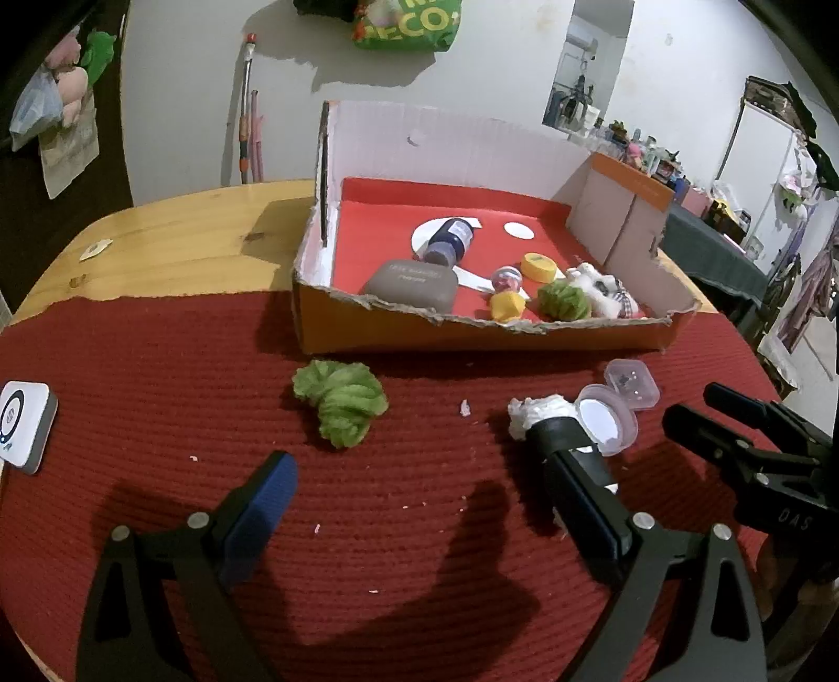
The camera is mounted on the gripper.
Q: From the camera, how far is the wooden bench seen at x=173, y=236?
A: Roughly 9.3 inches from the viewpoint.
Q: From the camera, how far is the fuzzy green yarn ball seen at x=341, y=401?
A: Roughly 4.6 inches from the viewpoint.
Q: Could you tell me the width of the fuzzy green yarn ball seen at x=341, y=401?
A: Just about 1.1 inches.
